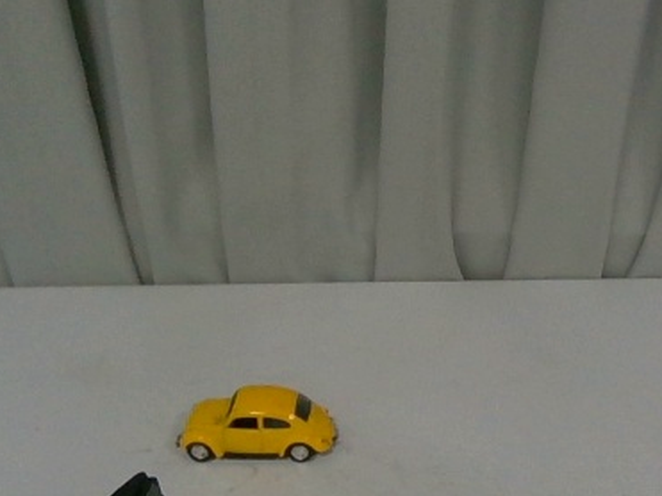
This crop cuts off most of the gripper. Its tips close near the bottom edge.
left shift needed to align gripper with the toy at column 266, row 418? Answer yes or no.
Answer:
yes
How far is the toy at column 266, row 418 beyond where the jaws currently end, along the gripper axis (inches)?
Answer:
11.4 inches
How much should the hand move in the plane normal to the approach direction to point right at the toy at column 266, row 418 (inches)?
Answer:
2.7 inches left and 8.5 inches down
